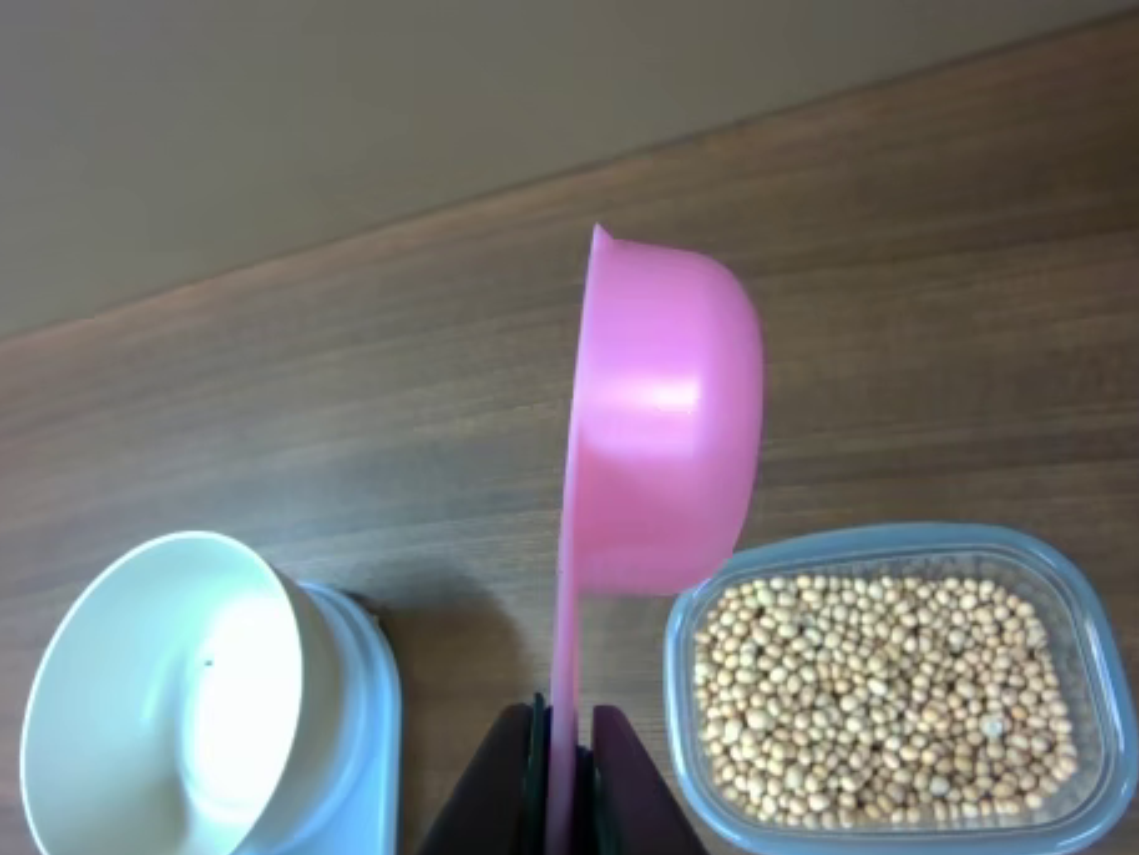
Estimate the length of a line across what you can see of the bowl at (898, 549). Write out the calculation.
Physical span: about 15.8 cm
Edges: (666, 712), (1124, 687)
Span in pixels = sqrt((1124 - 666)^2 + (712 - 687)^2) = 459 px
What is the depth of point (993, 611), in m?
0.325
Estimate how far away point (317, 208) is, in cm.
56.8
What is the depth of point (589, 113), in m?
0.496
